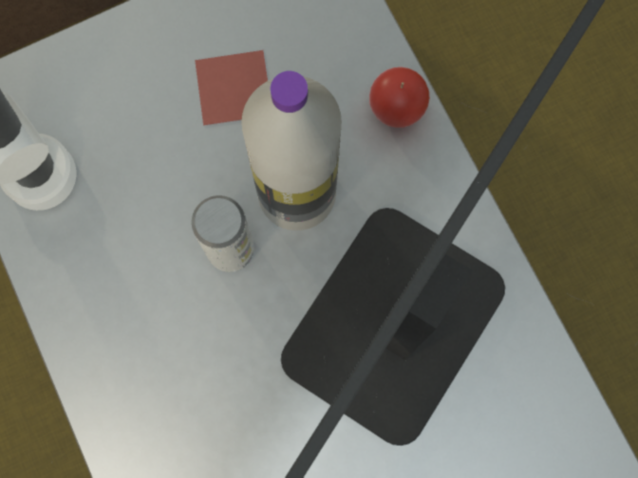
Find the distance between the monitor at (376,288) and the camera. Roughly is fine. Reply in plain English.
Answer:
It's roughly 1.01 metres from the lens.
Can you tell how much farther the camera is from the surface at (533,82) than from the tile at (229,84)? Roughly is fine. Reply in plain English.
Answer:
0.65 metres farther.
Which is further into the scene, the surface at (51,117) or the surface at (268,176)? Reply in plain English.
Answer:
The surface at (51,117) sits farther back.
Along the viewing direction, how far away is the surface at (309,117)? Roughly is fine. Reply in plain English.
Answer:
The depth is 0.77 metres.
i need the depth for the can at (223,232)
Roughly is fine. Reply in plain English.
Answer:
Roughly 0.90 metres from the viewpoint.
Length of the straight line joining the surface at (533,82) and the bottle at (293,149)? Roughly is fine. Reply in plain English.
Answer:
About 1.03 metres, straight-line.
